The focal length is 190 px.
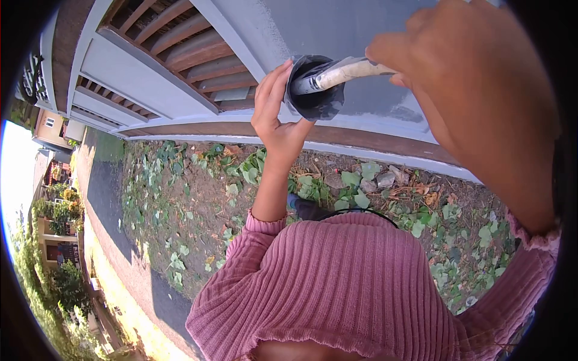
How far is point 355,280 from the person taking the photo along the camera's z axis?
6.65 inches

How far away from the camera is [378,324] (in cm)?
11.1

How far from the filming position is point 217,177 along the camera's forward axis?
154.9cm

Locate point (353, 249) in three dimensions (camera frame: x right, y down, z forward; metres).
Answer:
(0.086, 0.085, 0.209)

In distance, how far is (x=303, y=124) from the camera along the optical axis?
0.701 ft

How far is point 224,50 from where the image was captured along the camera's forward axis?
1.440ft

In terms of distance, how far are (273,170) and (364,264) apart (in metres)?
0.173

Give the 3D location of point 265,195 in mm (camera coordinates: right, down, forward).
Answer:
(-30, 21, 295)

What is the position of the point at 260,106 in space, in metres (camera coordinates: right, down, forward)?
(-0.027, -0.085, 0.196)

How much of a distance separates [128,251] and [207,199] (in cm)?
201.0

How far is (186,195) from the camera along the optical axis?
1.664 m

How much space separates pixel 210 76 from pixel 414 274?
81.8 centimetres

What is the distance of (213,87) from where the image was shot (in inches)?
27.41

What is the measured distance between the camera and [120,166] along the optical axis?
226.4 cm

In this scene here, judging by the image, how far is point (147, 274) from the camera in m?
1.745
